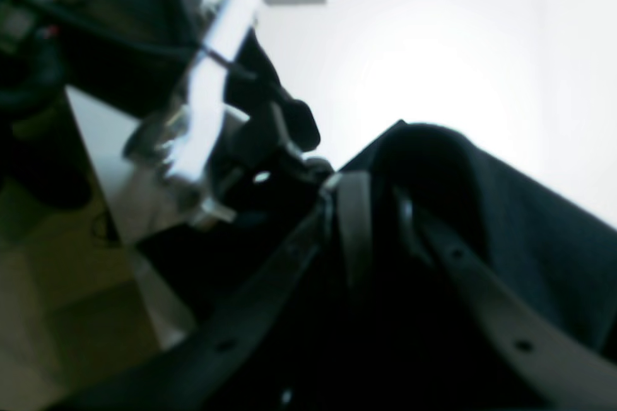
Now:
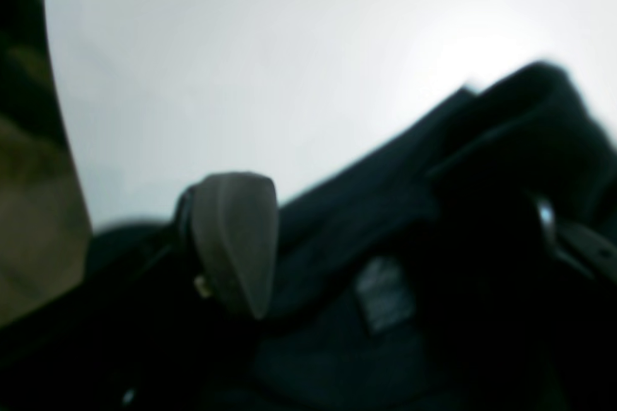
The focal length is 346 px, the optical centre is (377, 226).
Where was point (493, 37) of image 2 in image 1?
[412, 87]
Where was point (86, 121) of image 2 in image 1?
[105, 129]
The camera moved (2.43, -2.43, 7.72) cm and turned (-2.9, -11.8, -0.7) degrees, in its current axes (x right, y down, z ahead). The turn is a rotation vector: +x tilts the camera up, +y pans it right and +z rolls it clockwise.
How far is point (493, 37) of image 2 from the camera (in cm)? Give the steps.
Same point in image 1: (412, 87)
Lens distortion: small
Without the rotation = (412, 87) rotated by (2.9, 11.8, 0.7) degrees = (490, 60)
Disparity in y = 60 - 37 = 23 px
Pixels from centre = 60 - 226 = -166 px
Depth = (focal length × move down - pixels from centre × move ahead) / disparity = (346 × (-2.43) - (-166) × 7.72) / 23 = (-840.78 - (-1281.52)) / 23 = 440.74 / 23 = 19.2 cm
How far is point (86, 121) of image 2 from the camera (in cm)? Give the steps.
Same point in image 1: (105, 129)
Lens distortion: small
Without the rotation = (105, 129) rotated by (2.9, 11.8, 0.7) degrees = (204, 121)
Disparity in x = 204 - 86 = 118 px
Pixels from centre = 204 - 377 = -173 px
Depth = (focal length × move right - pixels from centre × move ahead) / disparity = (346 × 2.43 - (-173) × 7.72) / 118 = (840.78 - (-1335.56)) / 118 = 2176.34 / 118 = 18.4 cm
